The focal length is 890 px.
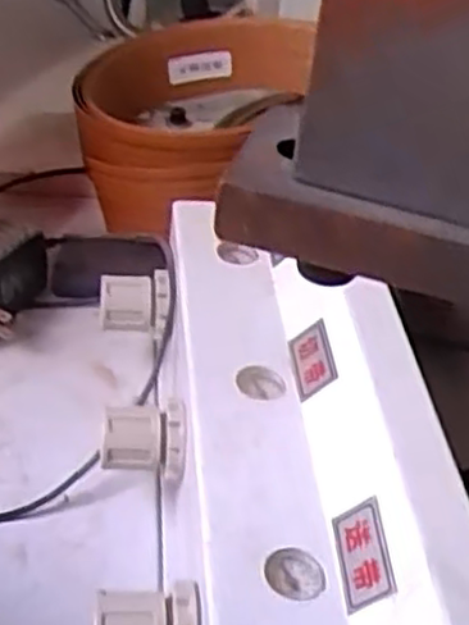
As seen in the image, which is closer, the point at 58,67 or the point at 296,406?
the point at 296,406

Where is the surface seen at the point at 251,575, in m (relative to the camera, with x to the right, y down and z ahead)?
(0.006, 0.092, 0.309)

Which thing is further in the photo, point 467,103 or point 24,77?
point 24,77

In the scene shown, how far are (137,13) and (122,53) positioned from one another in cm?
37.8

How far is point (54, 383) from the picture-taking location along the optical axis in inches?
19.13

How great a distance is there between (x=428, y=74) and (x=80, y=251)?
0.440 metres

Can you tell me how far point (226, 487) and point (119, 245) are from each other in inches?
10.00

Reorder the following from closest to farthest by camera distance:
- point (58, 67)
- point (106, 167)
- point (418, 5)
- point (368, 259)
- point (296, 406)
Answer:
point (418, 5), point (368, 259), point (296, 406), point (106, 167), point (58, 67)

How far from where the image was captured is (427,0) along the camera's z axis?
13.1 centimetres

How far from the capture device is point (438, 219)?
0.151m

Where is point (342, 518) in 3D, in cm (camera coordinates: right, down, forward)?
(4.0, 7.6, 32.9)

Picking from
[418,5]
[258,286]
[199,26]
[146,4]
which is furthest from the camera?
[146,4]

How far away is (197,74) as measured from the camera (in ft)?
2.329

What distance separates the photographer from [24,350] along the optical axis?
0.509 m

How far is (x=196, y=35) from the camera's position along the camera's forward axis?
68.5cm

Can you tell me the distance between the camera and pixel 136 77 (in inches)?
27.08

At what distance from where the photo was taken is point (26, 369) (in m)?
0.495

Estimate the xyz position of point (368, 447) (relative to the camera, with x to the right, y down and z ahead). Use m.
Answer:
(0.051, 0.052, 0.341)

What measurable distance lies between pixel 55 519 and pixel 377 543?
0.175 metres

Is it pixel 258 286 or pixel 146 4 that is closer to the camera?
pixel 258 286

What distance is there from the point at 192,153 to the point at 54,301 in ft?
0.408

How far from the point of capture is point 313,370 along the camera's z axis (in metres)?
0.389
